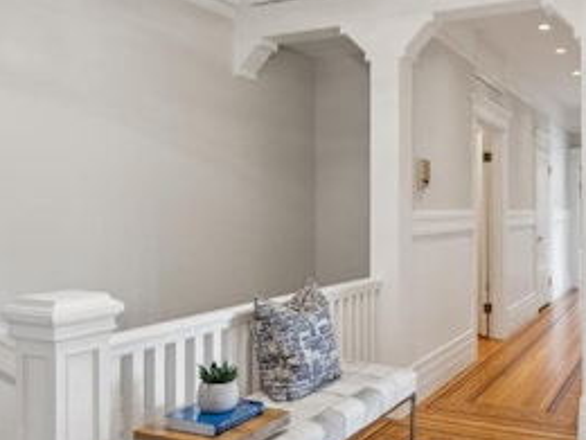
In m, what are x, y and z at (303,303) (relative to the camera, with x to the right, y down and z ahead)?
(0.07, 0.38, 2.74)

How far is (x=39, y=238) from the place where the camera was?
3.25 m

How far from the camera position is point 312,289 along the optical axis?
2.82 metres

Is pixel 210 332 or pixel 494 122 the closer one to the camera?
pixel 210 332

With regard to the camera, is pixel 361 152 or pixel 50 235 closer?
pixel 50 235

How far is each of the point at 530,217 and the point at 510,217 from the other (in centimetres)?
82

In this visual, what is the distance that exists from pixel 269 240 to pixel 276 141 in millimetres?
796

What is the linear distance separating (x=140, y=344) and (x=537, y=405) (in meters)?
2.69

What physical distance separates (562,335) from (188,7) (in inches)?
180

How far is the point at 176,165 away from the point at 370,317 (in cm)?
158

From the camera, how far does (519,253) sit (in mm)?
6151

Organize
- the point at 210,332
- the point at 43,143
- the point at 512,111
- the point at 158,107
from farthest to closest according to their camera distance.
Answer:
the point at 512,111, the point at 158,107, the point at 43,143, the point at 210,332

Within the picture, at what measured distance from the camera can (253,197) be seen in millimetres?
4598

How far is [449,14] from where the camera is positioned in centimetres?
346

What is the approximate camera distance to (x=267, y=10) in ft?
13.7

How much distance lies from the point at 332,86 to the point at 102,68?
86.7 inches

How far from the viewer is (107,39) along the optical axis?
3.55 meters

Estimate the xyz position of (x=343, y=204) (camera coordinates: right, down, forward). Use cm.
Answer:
(49, -14, 518)

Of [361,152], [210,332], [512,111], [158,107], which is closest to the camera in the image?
[210,332]

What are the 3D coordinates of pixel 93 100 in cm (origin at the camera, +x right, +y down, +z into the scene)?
(-104, -66, 349)

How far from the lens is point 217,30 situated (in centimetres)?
423

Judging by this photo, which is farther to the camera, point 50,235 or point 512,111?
point 512,111

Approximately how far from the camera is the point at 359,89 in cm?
509
